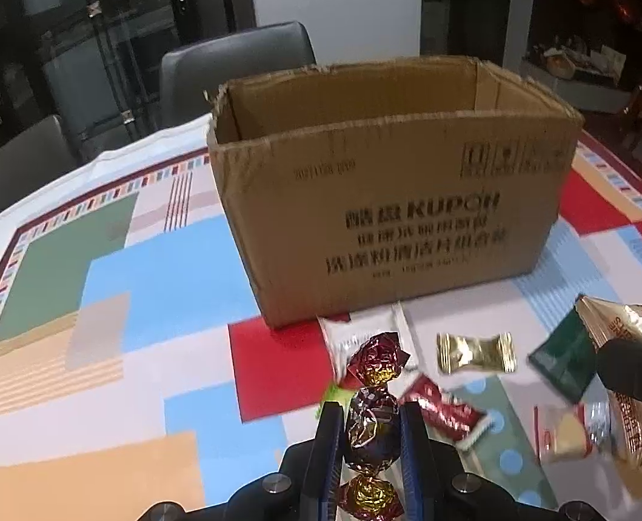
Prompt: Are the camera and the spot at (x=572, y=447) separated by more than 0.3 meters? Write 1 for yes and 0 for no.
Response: 0

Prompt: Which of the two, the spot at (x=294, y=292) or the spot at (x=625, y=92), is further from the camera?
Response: the spot at (x=625, y=92)

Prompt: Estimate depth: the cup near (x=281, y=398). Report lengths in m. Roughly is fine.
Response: I can't spot any cup.

